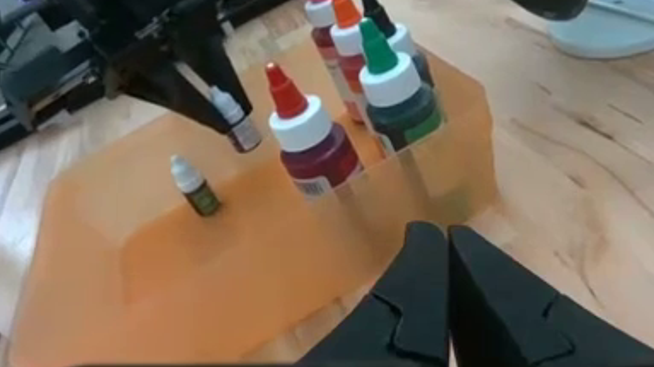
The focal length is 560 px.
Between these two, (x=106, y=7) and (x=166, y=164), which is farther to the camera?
(x=166, y=164)

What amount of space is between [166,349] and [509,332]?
25.3 cm

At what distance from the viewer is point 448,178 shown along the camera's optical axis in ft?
0.92

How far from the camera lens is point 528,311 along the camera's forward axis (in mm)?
68

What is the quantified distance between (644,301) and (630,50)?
0.19 meters

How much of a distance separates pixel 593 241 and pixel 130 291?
0.948ft

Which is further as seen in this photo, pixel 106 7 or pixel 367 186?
pixel 106 7

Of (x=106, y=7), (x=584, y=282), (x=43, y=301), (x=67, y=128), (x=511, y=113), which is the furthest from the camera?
(x=67, y=128)

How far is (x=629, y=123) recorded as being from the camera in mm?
301

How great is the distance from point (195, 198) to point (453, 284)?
1.094ft

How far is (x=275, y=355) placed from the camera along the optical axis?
0.962 feet

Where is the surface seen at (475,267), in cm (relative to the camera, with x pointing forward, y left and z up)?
(8.3, -2.3, -1.3)

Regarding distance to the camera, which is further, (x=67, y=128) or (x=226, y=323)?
(x=67, y=128)

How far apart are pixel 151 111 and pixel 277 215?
29.5 centimetres

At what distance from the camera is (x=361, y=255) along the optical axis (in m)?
0.29

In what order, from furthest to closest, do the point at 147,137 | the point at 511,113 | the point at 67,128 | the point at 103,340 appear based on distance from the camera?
the point at 67,128 > the point at 147,137 > the point at 511,113 > the point at 103,340

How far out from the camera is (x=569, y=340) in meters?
0.06

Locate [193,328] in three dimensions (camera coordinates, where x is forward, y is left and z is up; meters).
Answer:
(0.283, 0.063, -0.070)

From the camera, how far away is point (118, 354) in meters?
0.28

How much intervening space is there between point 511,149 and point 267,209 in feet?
0.55

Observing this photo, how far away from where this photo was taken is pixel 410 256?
89 millimetres

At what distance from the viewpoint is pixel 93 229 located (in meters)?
0.40

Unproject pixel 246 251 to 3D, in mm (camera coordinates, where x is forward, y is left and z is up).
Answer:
(263, 36, -31)
